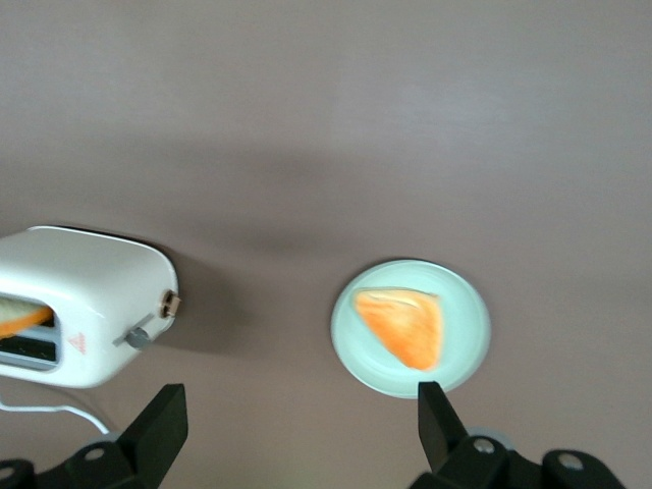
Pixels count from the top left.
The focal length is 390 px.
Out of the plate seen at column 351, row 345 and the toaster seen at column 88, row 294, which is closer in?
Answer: the toaster
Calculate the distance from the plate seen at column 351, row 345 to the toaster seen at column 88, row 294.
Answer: about 32.7 centimeters
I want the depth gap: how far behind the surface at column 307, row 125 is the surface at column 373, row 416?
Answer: about 10.3 centimeters
